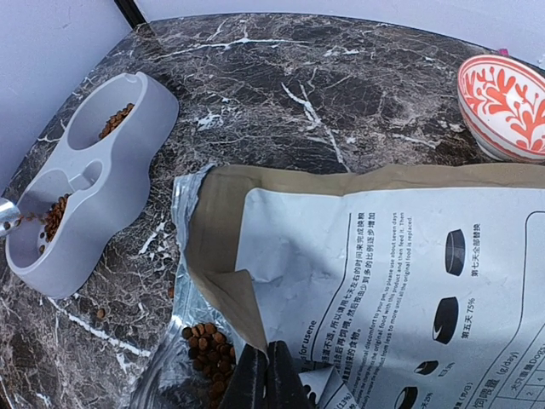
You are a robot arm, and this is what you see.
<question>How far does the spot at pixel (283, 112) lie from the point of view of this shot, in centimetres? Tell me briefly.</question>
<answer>29.2 centimeters from the camera.</answer>
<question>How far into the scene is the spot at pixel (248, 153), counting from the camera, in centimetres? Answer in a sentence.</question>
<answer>I'd say 27.9 centimeters.</answer>
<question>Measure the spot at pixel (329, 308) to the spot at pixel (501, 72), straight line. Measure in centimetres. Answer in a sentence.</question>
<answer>The distance is about 27.0 centimeters.</answer>
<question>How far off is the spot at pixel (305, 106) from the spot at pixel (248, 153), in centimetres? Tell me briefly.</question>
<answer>Close to 7.9 centimeters.</answer>
